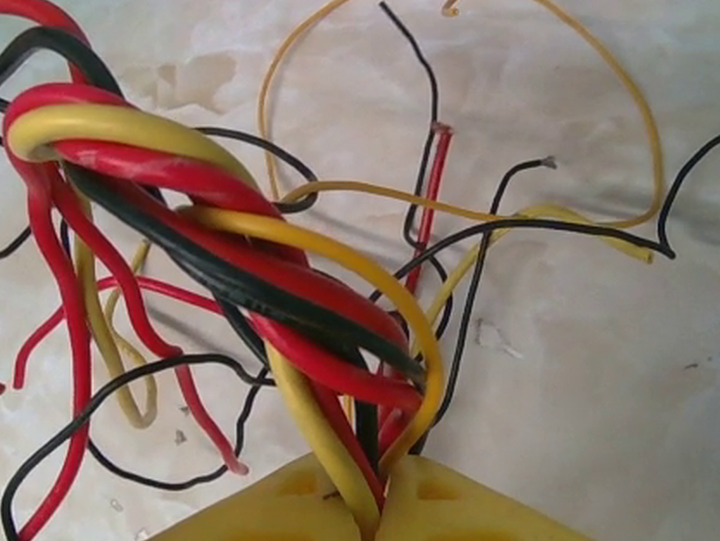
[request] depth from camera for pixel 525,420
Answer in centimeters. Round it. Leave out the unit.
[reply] 18
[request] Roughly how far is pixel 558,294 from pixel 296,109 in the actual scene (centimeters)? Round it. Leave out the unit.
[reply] 12
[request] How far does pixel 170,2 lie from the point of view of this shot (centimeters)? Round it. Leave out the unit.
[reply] 29
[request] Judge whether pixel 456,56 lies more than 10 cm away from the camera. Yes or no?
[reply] yes
